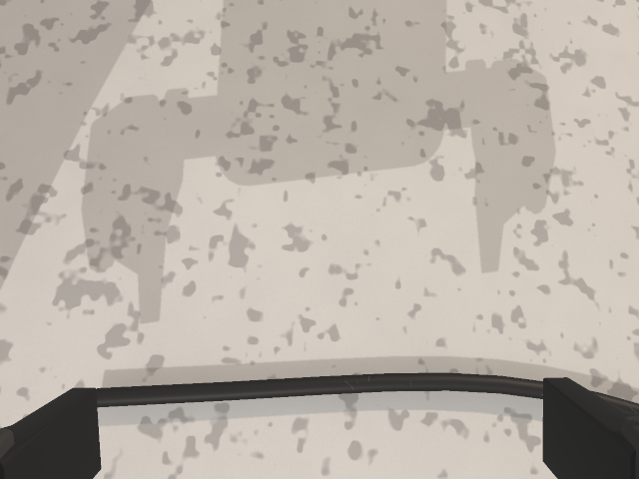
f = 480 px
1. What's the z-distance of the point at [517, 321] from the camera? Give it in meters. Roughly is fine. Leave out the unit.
0.17
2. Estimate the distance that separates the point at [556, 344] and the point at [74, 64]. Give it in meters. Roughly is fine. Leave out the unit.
0.21
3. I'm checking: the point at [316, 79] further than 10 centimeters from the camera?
yep
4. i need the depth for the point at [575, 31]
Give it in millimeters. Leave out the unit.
212
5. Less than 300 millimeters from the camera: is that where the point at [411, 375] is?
yep
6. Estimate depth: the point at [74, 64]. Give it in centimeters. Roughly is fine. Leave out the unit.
19
